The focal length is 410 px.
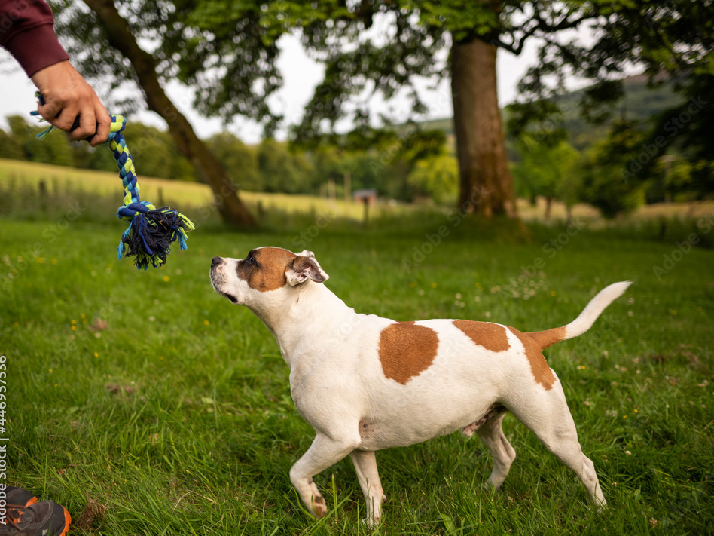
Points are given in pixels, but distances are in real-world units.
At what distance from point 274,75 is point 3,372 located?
1281 centimetres

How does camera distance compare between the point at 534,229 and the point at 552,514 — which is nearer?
the point at 552,514

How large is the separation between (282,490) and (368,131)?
14.0m

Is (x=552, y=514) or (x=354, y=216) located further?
(x=354, y=216)

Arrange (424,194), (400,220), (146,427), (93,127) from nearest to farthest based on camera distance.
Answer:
(93,127) < (146,427) < (400,220) < (424,194)

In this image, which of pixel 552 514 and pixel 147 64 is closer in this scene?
pixel 552 514

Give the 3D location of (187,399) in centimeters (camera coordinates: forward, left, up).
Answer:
(331, 135, -105)

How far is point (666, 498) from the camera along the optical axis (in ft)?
7.75

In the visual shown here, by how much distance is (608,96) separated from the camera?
12.8 metres

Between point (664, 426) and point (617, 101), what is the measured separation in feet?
44.6

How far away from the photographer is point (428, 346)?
2194 mm

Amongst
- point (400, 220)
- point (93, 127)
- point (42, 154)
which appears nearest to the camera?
point (93, 127)

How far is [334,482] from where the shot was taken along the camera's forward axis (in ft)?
8.46

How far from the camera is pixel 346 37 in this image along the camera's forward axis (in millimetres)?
12223

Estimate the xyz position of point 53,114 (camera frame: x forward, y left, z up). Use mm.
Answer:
(1647, 1195, 603)

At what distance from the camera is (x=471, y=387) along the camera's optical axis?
2100 millimetres

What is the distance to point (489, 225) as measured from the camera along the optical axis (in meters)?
11.7

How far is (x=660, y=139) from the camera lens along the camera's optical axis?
44.3 feet

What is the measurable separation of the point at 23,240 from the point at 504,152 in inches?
467

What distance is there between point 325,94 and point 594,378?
41.9ft

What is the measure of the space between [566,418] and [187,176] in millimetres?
63293

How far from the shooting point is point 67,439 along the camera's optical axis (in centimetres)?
276

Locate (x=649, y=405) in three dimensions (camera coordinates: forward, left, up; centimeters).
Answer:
(313, -222, -104)
